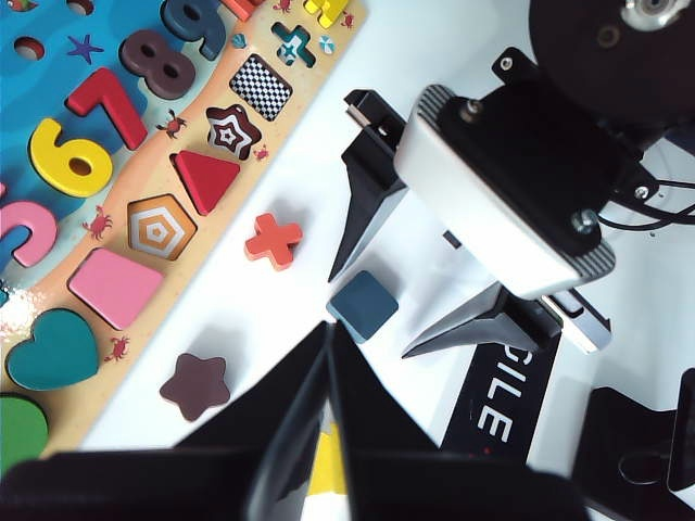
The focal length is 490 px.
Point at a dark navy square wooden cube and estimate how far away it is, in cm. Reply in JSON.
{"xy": [363, 304], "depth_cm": 33.6}
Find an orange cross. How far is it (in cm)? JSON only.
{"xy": [274, 243], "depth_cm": 32.1}
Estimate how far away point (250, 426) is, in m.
0.073
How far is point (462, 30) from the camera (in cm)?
46.8
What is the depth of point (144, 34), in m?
0.310
